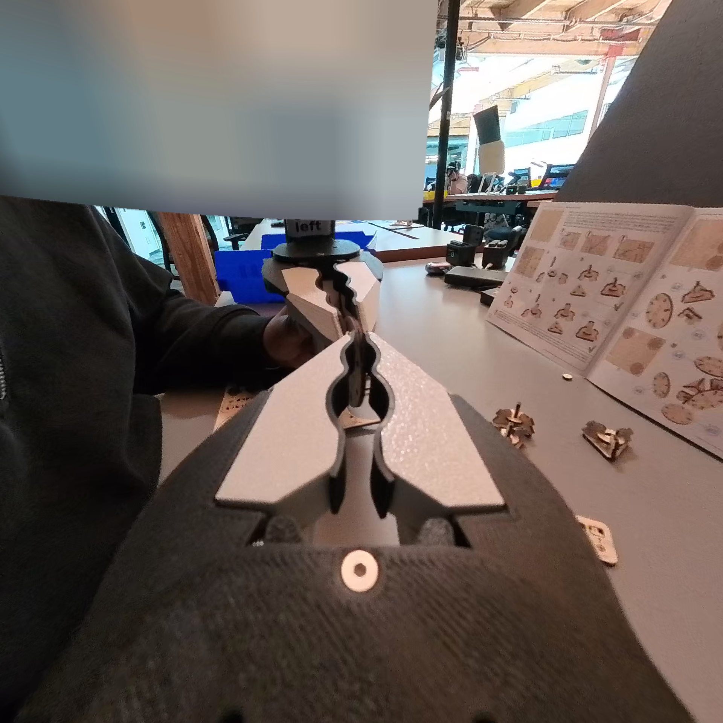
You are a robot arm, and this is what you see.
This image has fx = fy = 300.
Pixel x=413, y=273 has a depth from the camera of 746 mm.
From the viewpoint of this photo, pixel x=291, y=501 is 65 mm away.
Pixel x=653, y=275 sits 278 mm from the camera.
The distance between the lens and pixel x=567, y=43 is 4907 mm.
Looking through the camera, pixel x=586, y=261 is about 334 mm away.
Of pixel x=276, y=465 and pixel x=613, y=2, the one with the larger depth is pixel x=613, y=2.
